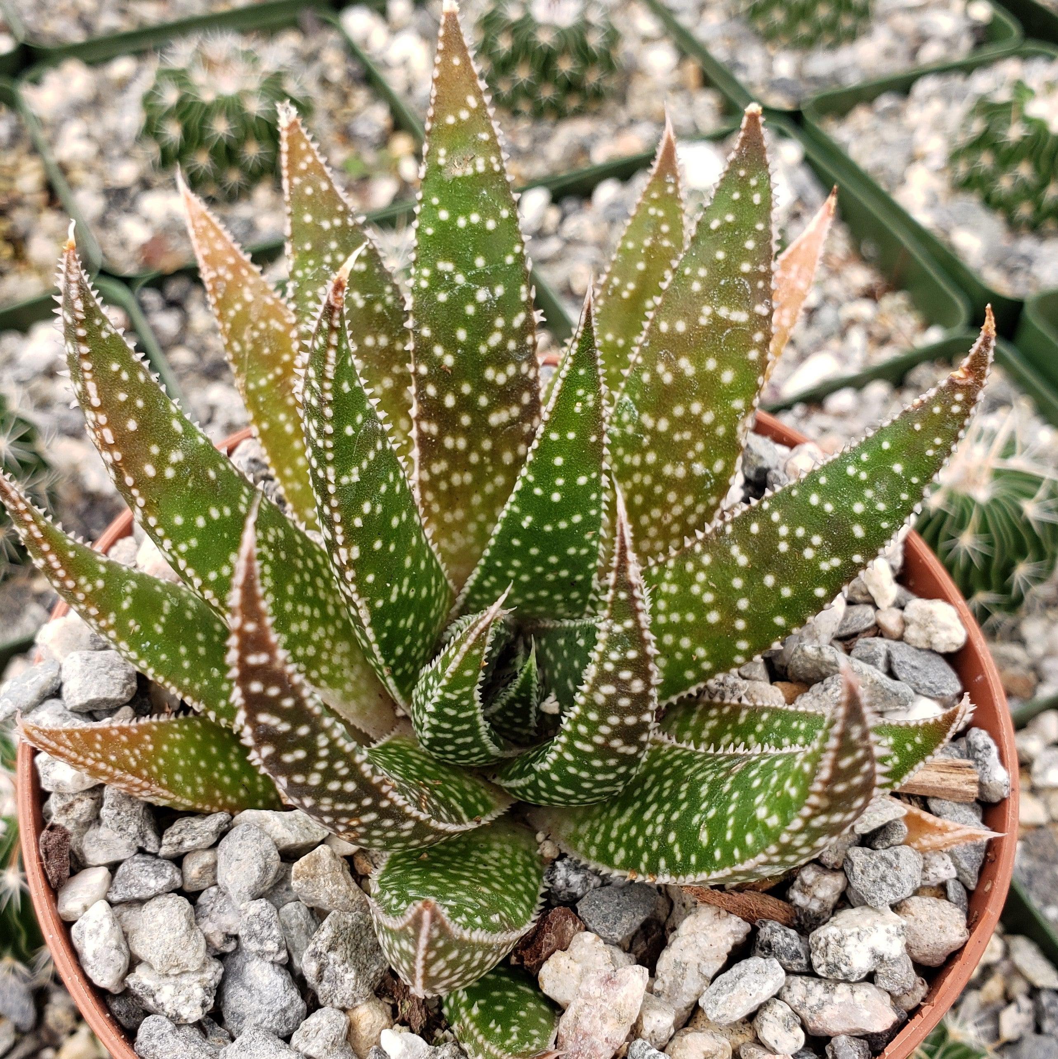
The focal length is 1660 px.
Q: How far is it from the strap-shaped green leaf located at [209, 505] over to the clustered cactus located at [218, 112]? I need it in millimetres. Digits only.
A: 147
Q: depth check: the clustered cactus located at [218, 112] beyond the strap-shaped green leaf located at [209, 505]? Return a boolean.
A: True
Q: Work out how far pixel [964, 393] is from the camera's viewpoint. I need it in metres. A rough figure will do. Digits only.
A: 0.17
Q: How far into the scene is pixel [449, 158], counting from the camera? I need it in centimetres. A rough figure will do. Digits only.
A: 18
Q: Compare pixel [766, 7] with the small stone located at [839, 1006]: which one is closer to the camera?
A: small stone located at [839, 1006]
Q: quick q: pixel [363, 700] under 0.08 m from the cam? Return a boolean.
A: False
